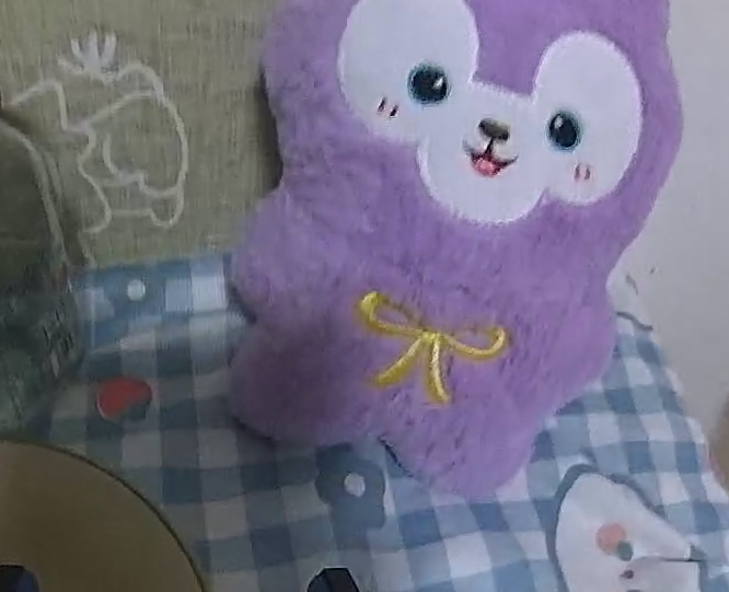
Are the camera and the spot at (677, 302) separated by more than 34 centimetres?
Yes

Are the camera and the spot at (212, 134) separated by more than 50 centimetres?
No

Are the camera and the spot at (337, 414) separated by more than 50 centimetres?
No

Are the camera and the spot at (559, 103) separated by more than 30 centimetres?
No

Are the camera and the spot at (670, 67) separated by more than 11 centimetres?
Yes

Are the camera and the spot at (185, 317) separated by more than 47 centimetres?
No

